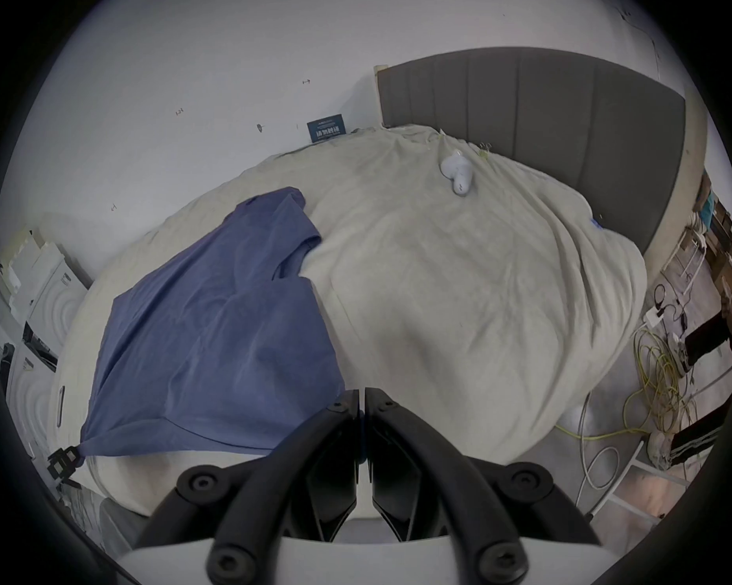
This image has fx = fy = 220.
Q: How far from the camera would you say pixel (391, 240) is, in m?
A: 0.30 m
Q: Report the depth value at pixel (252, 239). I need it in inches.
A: 13 in
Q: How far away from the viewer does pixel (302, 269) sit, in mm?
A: 295 mm
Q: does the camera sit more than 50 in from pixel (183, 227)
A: no
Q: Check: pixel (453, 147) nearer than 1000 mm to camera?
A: yes
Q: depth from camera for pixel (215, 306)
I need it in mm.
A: 262 mm
